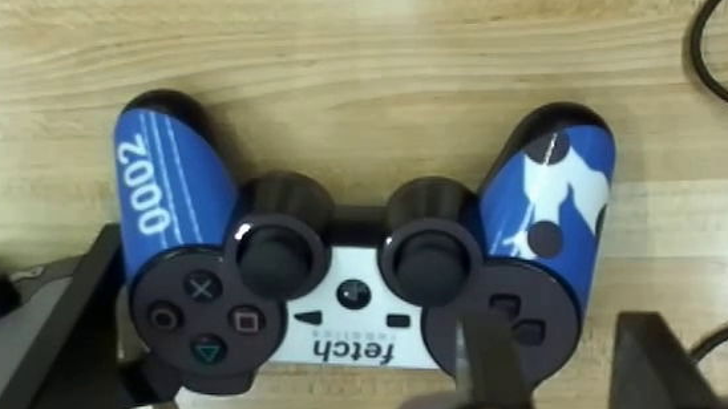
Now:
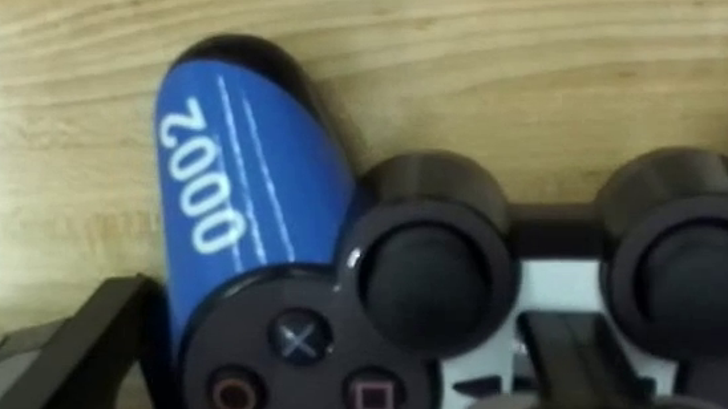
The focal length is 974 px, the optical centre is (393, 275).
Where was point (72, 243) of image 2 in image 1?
[79, 200]
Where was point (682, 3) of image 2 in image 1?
[472, 54]
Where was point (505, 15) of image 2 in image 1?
[361, 59]
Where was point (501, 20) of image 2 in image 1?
[358, 62]
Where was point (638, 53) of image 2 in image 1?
[445, 85]
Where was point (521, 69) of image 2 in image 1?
[372, 93]
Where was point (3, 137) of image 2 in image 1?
[31, 130]
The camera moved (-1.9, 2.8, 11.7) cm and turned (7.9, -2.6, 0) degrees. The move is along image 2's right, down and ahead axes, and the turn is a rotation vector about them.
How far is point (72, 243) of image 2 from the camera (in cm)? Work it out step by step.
Same point in image 1: (79, 200)
Lens distortion: small
Without the rotation = (79, 200) rotated by (-7.9, 2.6, 0) degrees = (127, 335)
Shift in y = 335 - 243 = 92 px
Pixels from centre = 335 - 275 = 60 px
Depth = (focal length * move down - pixels from centre * move ahead) / shift = (974 * 2.8 - 60 * 11.7) / 92 = (2727.2 - 702) / 92 = 2025.2 / 92 = 22.0 cm
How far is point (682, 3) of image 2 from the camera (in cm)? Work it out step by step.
Same point in image 1: (472, 54)
Lens distortion: small
Without the rotation = (472, 54) rotated by (-7.9, 2.6, 0) degrees = (515, 191)
Shift in y = 191 - 3 = 188 px
Pixels from centre = 191 - 275 = -84 px
Depth = (focal length * move down - pixels from centre * move ahead) / shift = (974 * 2.8 - (-84) * 11.7) / 188 = (2727.2 - (-982.8)) / 188 = 3710 / 188 = 19.7 cm
